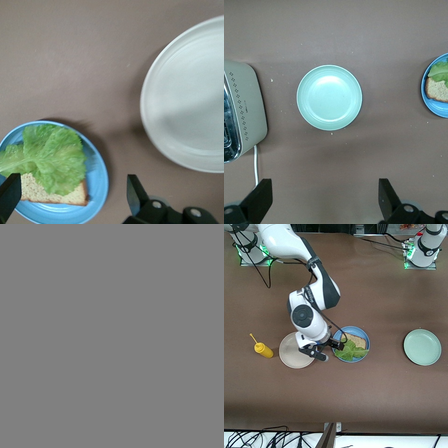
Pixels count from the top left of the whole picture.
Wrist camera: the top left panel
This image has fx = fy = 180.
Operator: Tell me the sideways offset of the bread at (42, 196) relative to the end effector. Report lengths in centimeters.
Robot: left by 6.7
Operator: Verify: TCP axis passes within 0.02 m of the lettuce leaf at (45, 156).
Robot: no
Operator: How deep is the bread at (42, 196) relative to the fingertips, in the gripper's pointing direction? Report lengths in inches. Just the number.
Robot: 5.5
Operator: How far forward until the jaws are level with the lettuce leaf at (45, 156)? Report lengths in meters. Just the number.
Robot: 0.109
